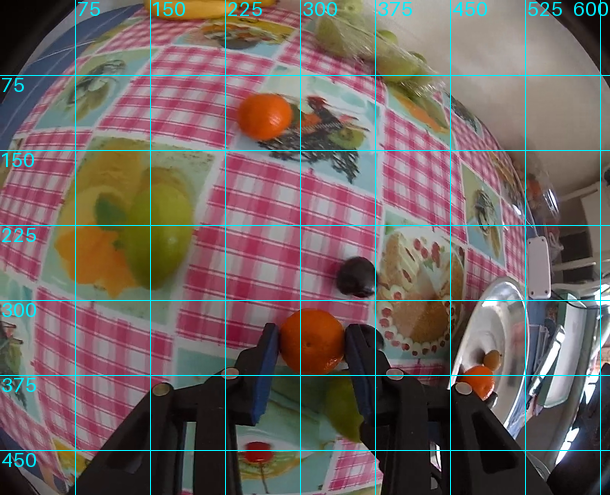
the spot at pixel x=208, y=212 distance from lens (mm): 131
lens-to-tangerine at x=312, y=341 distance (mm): 112
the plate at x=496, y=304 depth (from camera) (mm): 221
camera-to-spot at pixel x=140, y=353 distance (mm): 105
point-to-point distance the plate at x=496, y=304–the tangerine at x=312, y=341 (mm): 256
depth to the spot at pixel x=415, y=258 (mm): 181
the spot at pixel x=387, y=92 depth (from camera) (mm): 204
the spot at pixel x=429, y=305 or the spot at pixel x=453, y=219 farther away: spot at pixel x=453, y=219
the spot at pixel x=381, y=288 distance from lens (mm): 167
